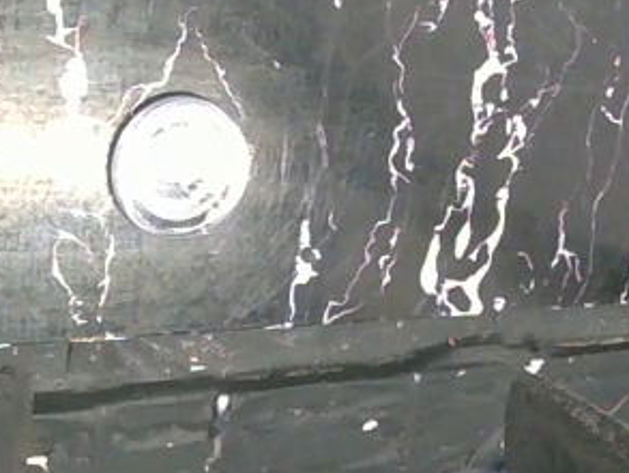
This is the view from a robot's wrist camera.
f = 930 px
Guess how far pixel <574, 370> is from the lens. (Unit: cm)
47.6 cm or so.
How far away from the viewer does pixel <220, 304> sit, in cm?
34.9 cm, roughly.
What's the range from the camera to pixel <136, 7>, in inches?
Roughly 11.7 in.
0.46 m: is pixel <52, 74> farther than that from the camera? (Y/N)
N
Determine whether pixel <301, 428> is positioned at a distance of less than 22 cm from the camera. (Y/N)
N
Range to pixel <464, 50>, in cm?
Looks like 37.2 cm.
